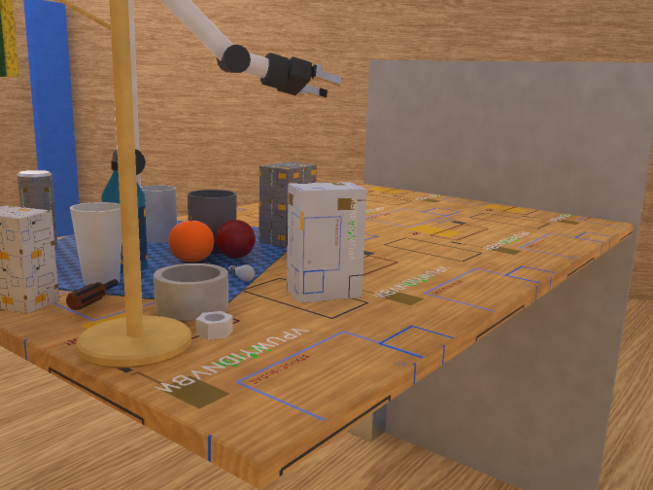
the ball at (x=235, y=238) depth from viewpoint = 104cm
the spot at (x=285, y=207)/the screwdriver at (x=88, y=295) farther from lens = The spot at (x=285, y=207)
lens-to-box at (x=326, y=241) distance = 87cm
